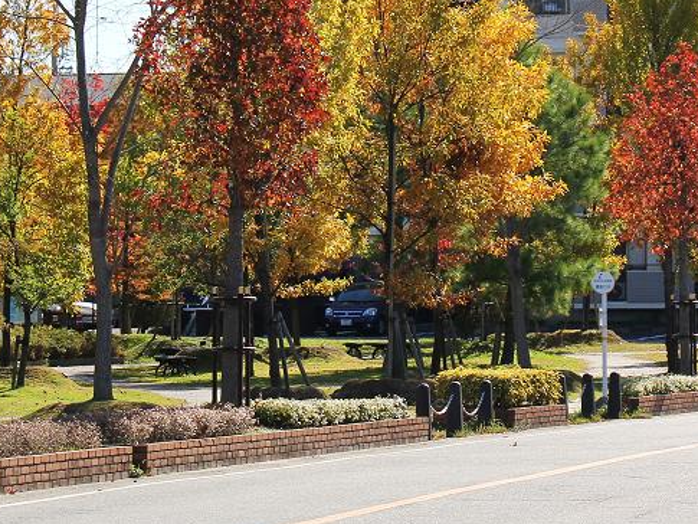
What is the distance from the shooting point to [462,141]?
113ft

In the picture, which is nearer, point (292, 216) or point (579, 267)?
point (292, 216)

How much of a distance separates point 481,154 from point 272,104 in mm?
10359

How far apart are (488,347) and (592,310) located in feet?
59.8

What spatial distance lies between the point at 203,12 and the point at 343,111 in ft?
23.2

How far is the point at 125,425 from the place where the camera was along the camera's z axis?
65.8 feet

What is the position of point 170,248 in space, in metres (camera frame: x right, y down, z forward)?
(-4.39, -0.34, 43.59)

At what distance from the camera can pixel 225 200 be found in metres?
27.3

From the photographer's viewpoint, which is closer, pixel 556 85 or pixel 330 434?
pixel 330 434

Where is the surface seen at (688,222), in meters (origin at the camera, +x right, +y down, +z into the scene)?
(7.39, -0.86, 38.31)

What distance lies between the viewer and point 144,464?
64.1 ft

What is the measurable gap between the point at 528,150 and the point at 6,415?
1175cm

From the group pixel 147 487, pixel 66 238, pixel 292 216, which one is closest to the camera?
pixel 147 487

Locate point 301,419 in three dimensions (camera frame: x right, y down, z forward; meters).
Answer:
(-0.62, 2.05, 23.15)

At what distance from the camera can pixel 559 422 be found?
96.2 ft

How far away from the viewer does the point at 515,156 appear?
34610mm

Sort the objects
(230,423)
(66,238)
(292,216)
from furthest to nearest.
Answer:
(66,238), (292,216), (230,423)

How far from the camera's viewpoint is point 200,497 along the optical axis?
17138 millimetres

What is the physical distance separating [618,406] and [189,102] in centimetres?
980

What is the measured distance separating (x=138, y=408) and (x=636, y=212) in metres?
19.7

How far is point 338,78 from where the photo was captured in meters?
31.1

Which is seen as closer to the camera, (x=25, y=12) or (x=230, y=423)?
(x=230, y=423)

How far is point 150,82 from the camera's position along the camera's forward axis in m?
26.7
